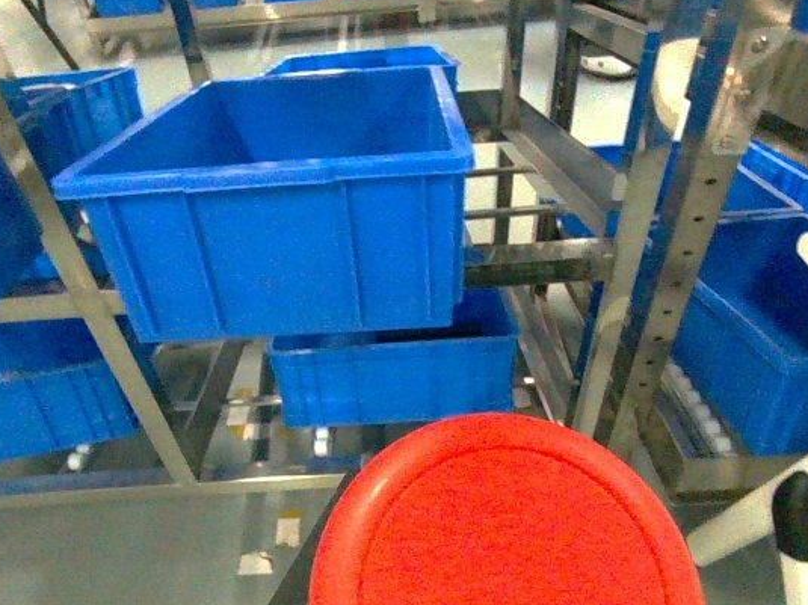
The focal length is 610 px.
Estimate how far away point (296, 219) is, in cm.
52.3
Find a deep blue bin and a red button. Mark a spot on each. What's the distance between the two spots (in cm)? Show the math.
Deep blue bin: pixel (280, 205), depth ≈ 51.5 cm
Red button: pixel (508, 560), depth ≈ 6.4 cm
Difference in the image plane ≈ 18.5 cm
Depth difference = 51.5 − 6.4 = 45.1 cm
Total distance = √(difference in the image plane² + depth difference²) = √(18.5² + 45.1²) = 48.7 cm
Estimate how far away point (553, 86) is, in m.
1.273
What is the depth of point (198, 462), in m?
1.033
